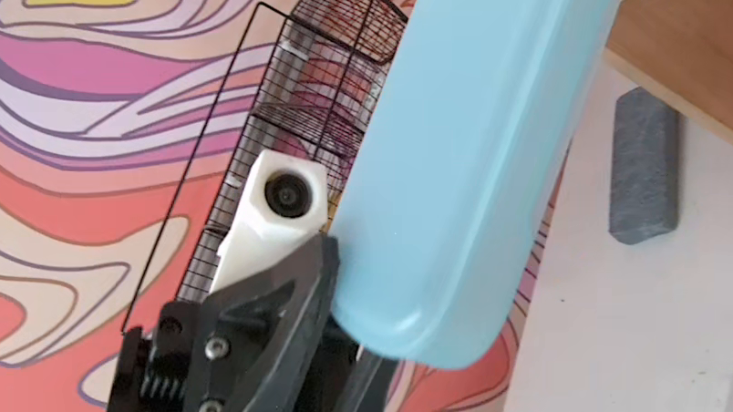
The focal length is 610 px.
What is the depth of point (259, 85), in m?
0.687
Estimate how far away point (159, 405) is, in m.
0.210
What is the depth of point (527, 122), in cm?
15.2
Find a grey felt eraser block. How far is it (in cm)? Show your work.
Pixel: (647, 123)
Opposite edges: (612, 165), (679, 167)
Size in the image = sqrt((679 - 612)**2 + (167 - 165)**2) = 67 px
Real size ~ 6.9 cm
Depth = focal length * real size / size in the image = 610 * 6.9 / 67 = 62.8 cm
